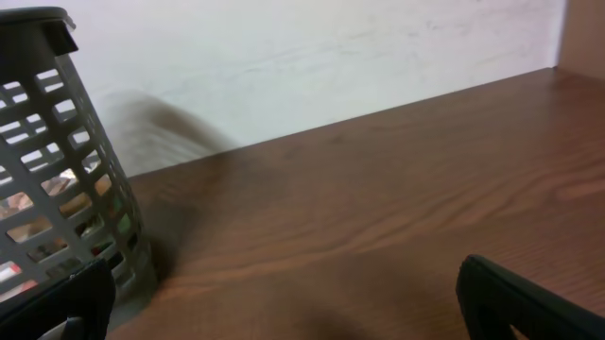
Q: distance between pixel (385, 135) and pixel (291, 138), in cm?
about 18.3 cm
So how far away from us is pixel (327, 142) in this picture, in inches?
about 22.1 in
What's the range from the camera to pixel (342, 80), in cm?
about 59.0 cm
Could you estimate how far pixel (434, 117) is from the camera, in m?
about 0.542 m
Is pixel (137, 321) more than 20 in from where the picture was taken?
no
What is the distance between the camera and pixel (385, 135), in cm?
about 53.0 cm
